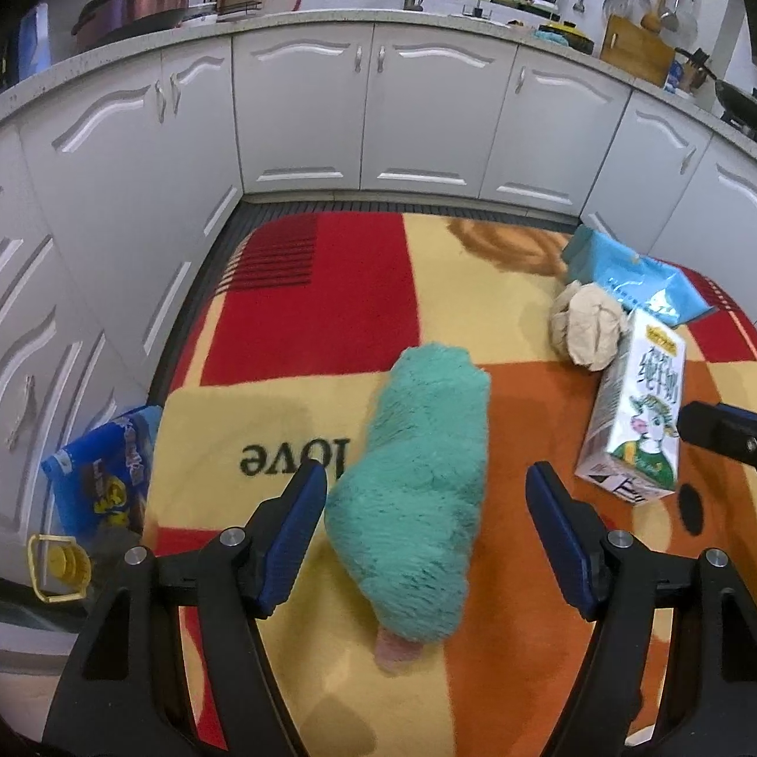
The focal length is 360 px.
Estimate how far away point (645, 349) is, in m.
0.187
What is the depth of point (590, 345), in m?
0.191
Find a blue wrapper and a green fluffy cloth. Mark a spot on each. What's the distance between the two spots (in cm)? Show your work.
Blue wrapper: pixel (641, 282), depth: about 21.2 cm
Green fluffy cloth: pixel (402, 513), depth: about 11.5 cm
Offset across the image: about 19.6 cm
Depth offset = 21.2 - 11.5 = 9.7 cm
Distance = sqrt(offset across the image^2 + depth offset^2) = sqrt(19.6^2 + 9.7^2) = 21.9 cm
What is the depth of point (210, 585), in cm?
5.6
